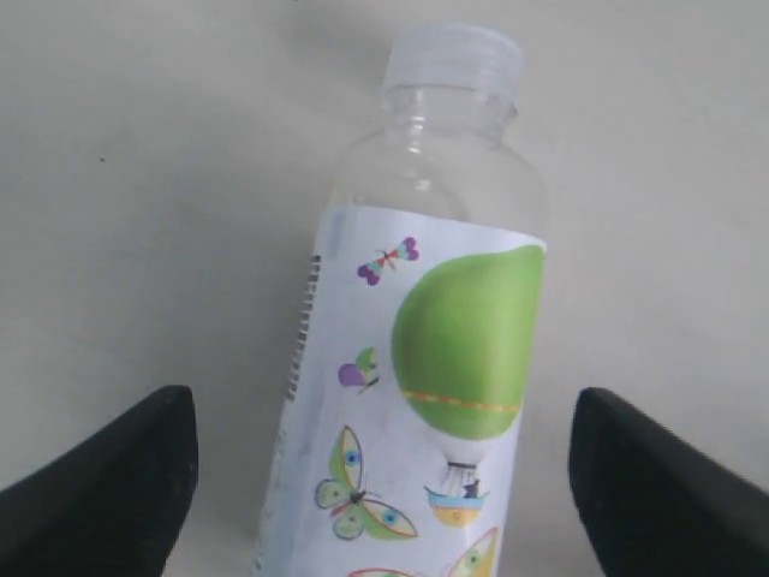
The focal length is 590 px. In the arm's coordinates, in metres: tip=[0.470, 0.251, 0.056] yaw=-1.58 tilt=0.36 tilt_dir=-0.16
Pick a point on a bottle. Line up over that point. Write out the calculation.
Bottle: pixel (391, 477)
Spot straight below the gripper: (384, 414)
Offset right in the picture ≈ 0.002 m
Offset up in the picture ≈ -0.014 m
Picture right, in the arm's axes = (cos(yaw), sin(yaw)) = (cos(-1.58), sin(-1.58)) = (-0.009, -1.000)
Picture up, in the arm's axes = (-sin(yaw), cos(yaw)) = (1.000, -0.009)
Move = offset right × picture right + offset up × picture up = 0.002 × (-0.009, -1.000) + (-0.014) × (1.000, -0.009) = (-0.014, -0.002) m
New position = tip + move = (0.470, 0.251) + (-0.014, -0.002) = (0.456, 0.249) m
Distance to move = √((-0.014)² + (-0.002)²) = 0.014 m
Already lined up (within 0.02 m)? 0.014 < 0.02, so yes
